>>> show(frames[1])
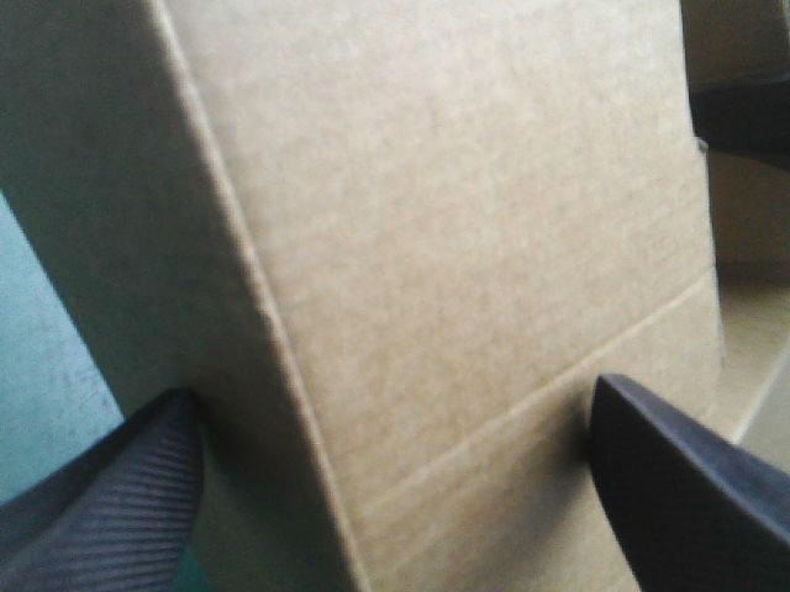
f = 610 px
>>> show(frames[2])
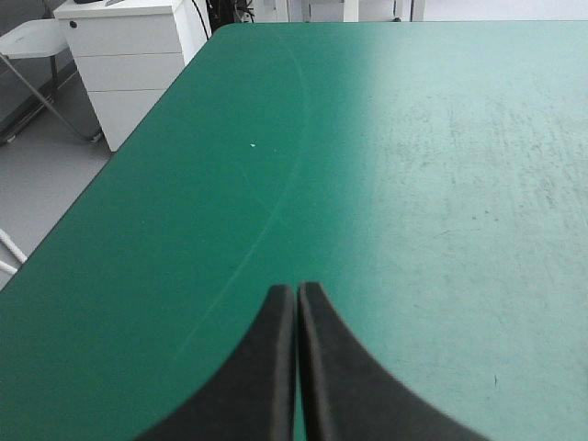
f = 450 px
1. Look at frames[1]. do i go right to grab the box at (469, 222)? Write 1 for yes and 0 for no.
1
